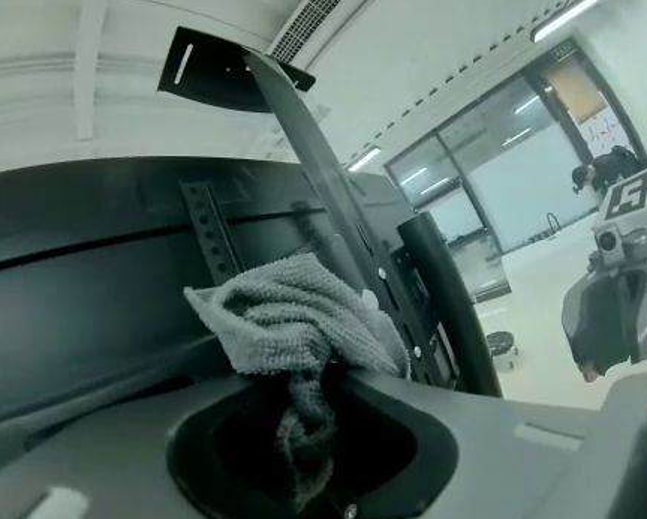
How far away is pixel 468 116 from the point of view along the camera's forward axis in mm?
2767

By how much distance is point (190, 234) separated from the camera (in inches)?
8.10

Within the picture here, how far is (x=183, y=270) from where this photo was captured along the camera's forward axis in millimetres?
184

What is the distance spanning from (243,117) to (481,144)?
327.1cm

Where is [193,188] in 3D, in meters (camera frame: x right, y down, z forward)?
(-0.123, -0.068, 0.190)

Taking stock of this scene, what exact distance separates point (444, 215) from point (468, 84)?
196.4 cm

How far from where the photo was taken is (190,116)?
52.43 inches

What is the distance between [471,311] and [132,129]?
1977 millimetres

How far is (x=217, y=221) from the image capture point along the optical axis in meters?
0.19

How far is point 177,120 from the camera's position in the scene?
1300 mm

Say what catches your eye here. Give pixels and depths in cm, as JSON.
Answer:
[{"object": "grey cloth", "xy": [297, 315], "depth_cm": 9.8}]

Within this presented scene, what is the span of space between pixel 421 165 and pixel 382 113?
118.2 centimetres

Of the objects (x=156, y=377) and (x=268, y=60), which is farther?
(x=268, y=60)

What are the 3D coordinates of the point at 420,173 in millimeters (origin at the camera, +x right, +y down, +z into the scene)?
(1584, -1392, 3420)

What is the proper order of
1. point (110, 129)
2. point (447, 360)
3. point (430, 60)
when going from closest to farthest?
point (447, 360)
point (110, 129)
point (430, 60)

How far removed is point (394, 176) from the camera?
3680 mm

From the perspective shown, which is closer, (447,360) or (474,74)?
(447,360)

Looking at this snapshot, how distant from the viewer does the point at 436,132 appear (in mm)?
3100
